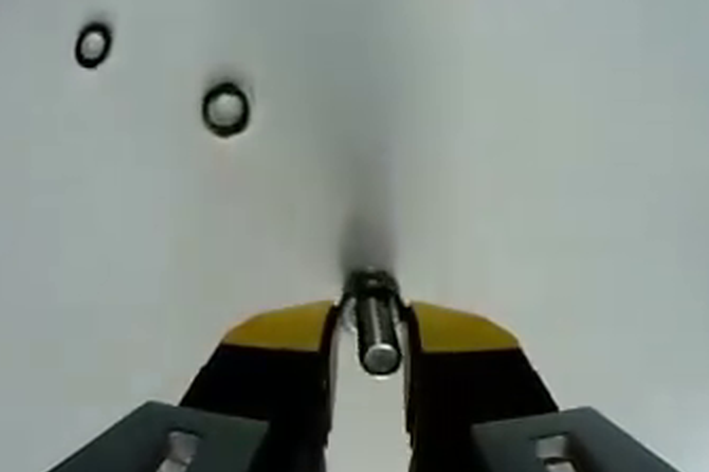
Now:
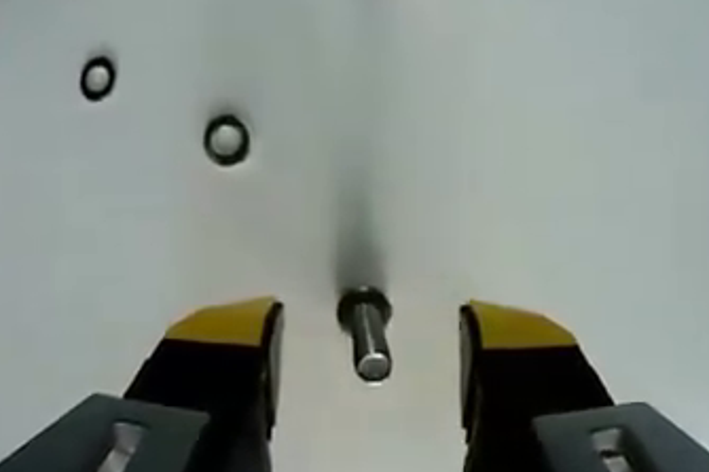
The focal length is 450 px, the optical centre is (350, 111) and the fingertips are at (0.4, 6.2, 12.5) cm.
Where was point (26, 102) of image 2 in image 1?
[22, 72]
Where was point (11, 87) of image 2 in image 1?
[6, 55]
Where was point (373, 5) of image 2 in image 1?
out of view
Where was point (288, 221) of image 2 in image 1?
[291, 198]
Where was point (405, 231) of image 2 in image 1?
[414, 212]
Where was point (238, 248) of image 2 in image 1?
[237, 227]
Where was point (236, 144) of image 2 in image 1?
[235, 114]
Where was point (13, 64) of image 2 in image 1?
[8, 31]
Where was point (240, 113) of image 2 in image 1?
[240, 81]
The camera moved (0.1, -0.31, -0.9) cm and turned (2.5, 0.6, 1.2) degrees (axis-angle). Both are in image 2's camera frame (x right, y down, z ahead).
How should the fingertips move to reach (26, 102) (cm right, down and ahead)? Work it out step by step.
Match in image 1: (22, 72)
Lens distortion: too large to triangulate
Depth by eye ≈ 16.3 cm
Right of the camera ≈ -14.5 cm
Down from the camera ≈ -0.4 cm
Offset = (right, down, depth) − fingertips = (-14.5, -0.4, 16.3) − (0.4, 6.2, 12.5) = (-14.9, -6.6, 3.8) cm
Is that point where the fingertips would close? no
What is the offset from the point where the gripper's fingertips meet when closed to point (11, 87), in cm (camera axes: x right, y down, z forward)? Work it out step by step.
Match in image 1: (6, 55)
Lens distortion: too large to triangulate
Depth by eye ≈ 16.5 cm
Right of the camera ≈ -15.7 cm
Down from the camera ≈ -1.1 cm
Offset = (right, down, depth) − fingertips = (-15.7, -1.1, 16.5) − (0.4, 6.2, 12.5) = (-16.1, -7.3, 4.0) cm
Is that point where the fingertips would close? no
